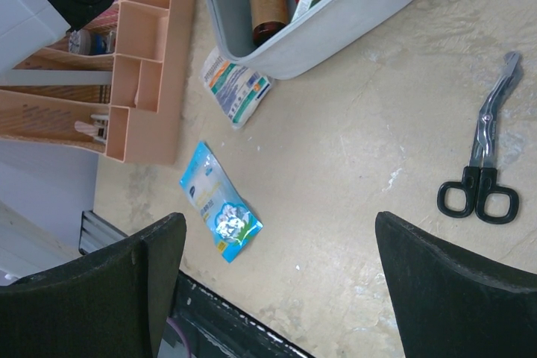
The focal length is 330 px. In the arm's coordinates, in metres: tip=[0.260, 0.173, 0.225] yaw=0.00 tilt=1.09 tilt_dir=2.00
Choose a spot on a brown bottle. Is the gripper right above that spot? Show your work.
Brown bottle: at (265, 15)
Going straight down, the gripper lands at: (418, 206)
Offset right in the image ≈ -0.146 m
Offset up in the image ≈ 0.218 m
Image right, in the arm's axes = (cos(yaw), sin(yaw)) = (cos(0.00), sin(0.00)) = (1.000, 0.000)
Image up, in the arm's axes = (-sin(yaw), cos(yaw)) = (0.000, 1.000)
Move = offset right × image right + offset up × image up = -0.146 × (1.000, 0.000) + 0.218 × (0.000, 1.000) = (-0.146, 0.218) m
New position = tip + move = (0.260, 0.173) + (-0.146, 0.218) = (0.114, 0.391) m
Distance to move = √((-0.146)² + 0.218²) = 0.262 m
Lined up (within 0.02 m)? 0.262 ≥ 0.02, so no
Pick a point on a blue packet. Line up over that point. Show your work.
Blue packet: at (232, 223)
Going straight down, the gripper lands at: (418, 206)
Offset right in the image ≈ -0.244 m
Offset up in the image ≈ -0.027 m
Image right, in the arm's axes = (cos(yaw), sin(yaw)) = (cos(0.00), sin(0.00)) = (1.000, 0.000)
Image up, in the arm's axes = (-sin(yaw), cos(yaw)) = (0.000, 1.000)
Move = offset right × image right + offset up × image up = -0.244 × (1.000, 0.000) + (-0.027) × (0.000, 1.000) = (-0.244, -0.027) m
New position = tip + move = (0.260, 0.173) + (-0.244, -0.027) = (0.016, 0.146) m
Distance to move = √((-0.244)² + (-0.027)²) = 0.245 m
Lined up already (within 0.02 m)? 0.245 ≥ 0.02, so no
